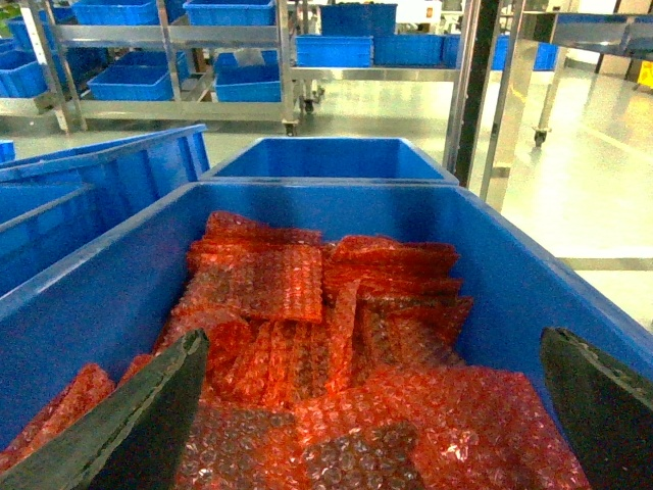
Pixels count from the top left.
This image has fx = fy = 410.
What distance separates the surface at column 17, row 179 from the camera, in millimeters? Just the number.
556
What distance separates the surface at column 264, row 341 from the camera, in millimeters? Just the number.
329
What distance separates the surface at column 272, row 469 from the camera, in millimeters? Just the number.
221
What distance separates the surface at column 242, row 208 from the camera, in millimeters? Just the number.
526
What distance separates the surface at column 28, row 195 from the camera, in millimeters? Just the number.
536
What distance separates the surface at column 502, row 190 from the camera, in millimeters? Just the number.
815
